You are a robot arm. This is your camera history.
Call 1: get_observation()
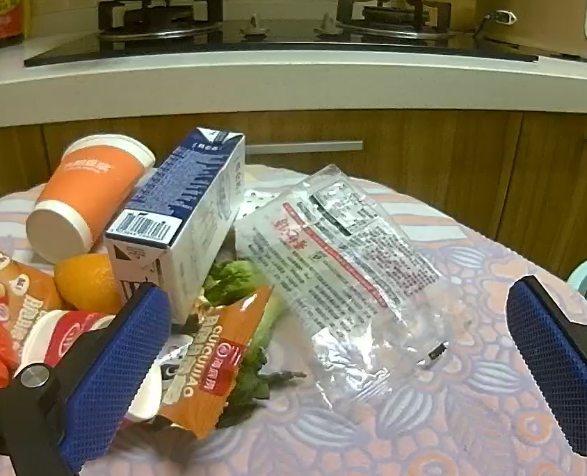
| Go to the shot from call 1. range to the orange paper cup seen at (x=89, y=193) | 28.8cm. |
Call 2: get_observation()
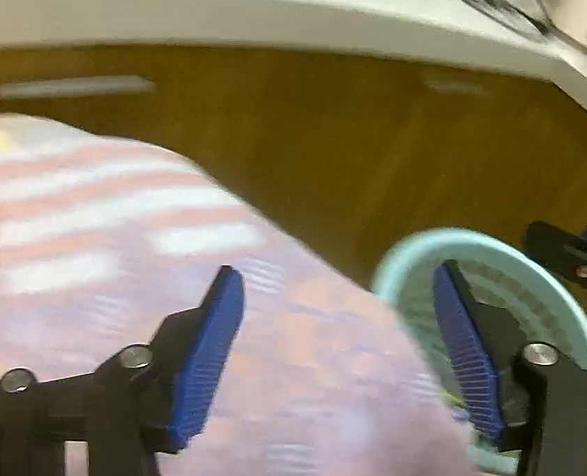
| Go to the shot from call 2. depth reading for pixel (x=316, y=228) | 67.7cm. |
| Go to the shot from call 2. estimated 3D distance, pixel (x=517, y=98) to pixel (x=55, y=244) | 72.9cm. |
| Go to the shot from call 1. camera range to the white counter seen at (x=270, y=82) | 40.7cm. |
